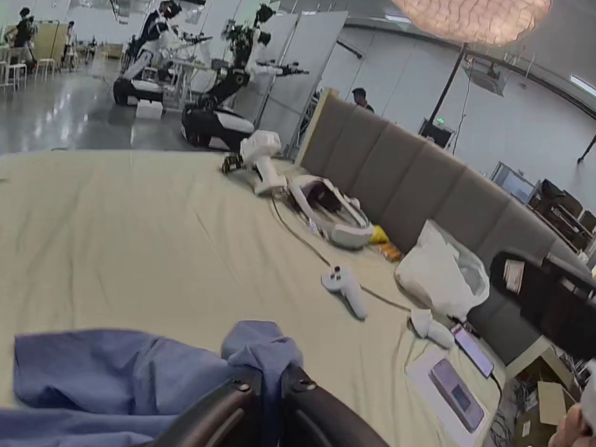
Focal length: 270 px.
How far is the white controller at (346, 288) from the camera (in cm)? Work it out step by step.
Actual size: about 10.4 cm
Opposite edges: (328, 271), (365, 306)
Size in the image = sqrt((365 - 328)^2 + (306 - 271)^2) = 51 px
Depth = focal length * actual size / size in the image = 270 * 10.4 / 51 = 55.1 cm
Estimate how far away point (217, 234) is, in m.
0.56
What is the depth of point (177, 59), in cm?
282.1
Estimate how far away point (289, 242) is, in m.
0.64
